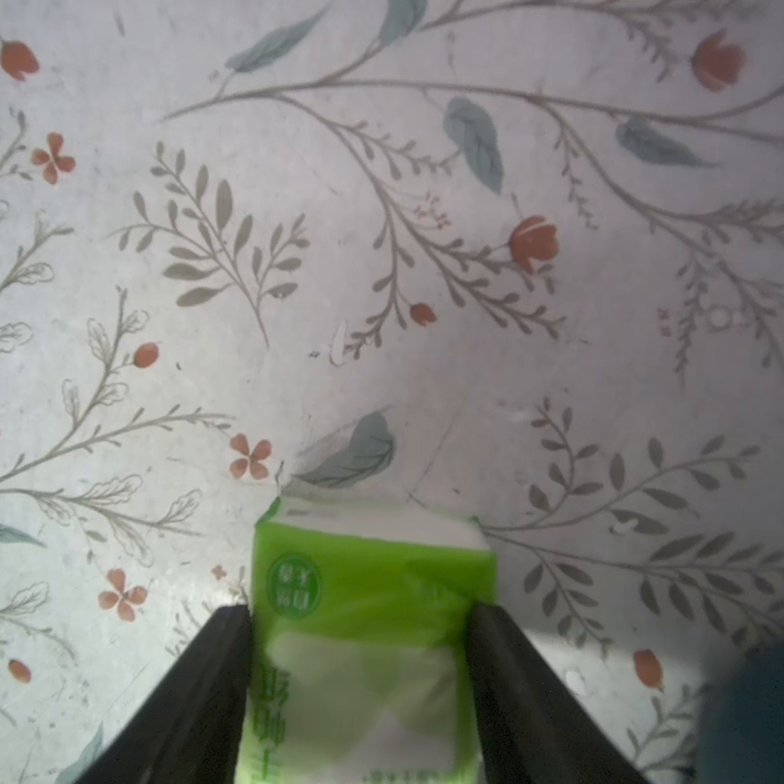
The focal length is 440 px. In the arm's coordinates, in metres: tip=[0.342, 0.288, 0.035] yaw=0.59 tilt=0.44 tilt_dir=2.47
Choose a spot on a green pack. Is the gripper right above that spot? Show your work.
Green pack: pixel (361, 692)
Where the gripper would land: (360, 634)
Gap right in the image ≈ 0.001 m
Gap up in the image ≈ -0.010 m
Image right, in the arm's axes = (cos(yaw), sin(yaw)) = (cos(0.59), sin(0.59)) = (0.831, 0.556)
Image up, in the arm's axes = (-sin(yaw), cos(yaw)) = (-0.556, 0.831)
Move = gap right × image right + gap up × image up = 0.001 × (0.831, 0.556) + (-0.010) × (-0.556, 0.831) = (0.006, -0.008) m
Target = tip + move = (0.342, 0.288) + (0.006, -0.008) = (0.348, 0.280) m
Distance to move = √(0.006² + (-0.008)²) = 0.010 m
Lined up (within 0.02 m)? 0.010 < 0.02, so yes
